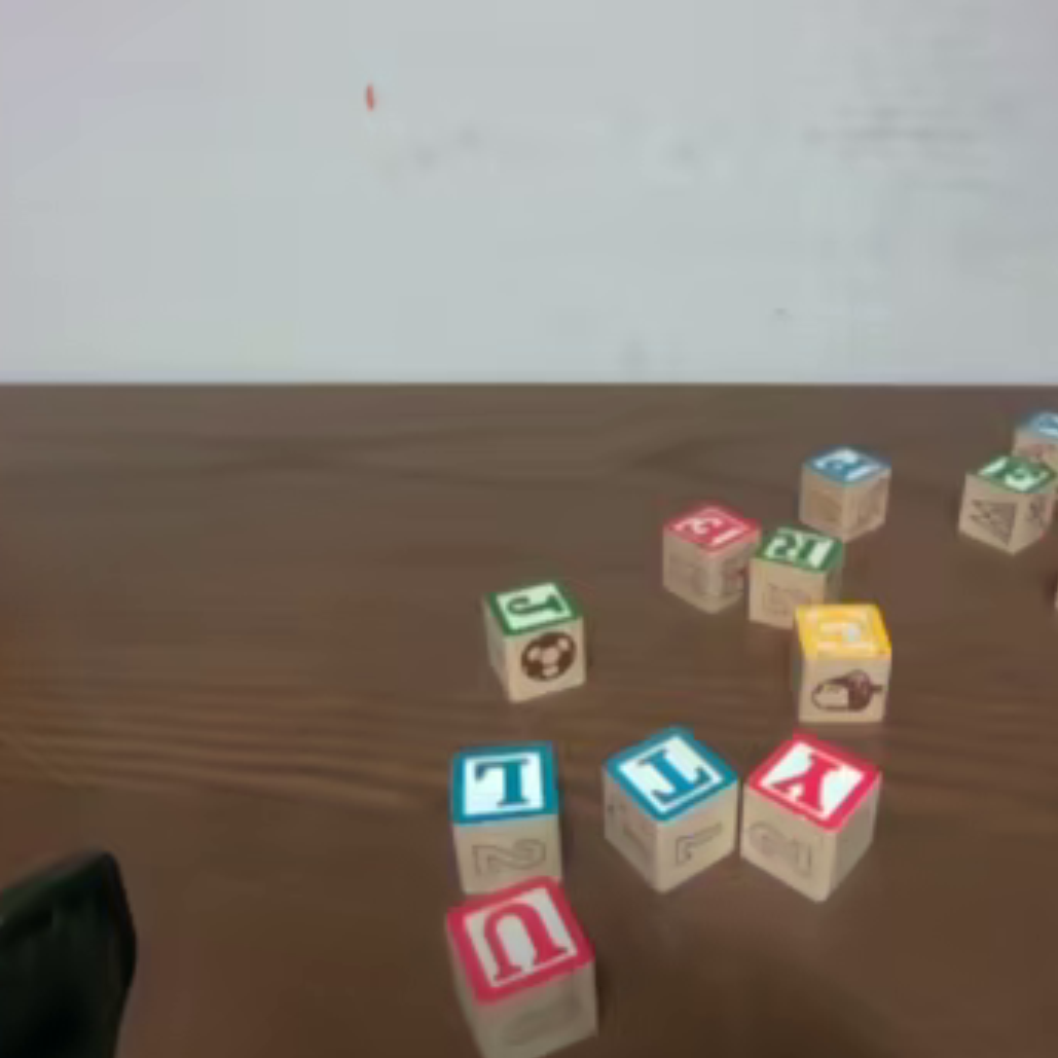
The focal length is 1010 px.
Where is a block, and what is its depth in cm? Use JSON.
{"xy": [667, 775], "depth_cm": 29.4}
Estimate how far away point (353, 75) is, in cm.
55.0
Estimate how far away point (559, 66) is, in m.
0.54
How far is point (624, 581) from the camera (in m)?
0.43
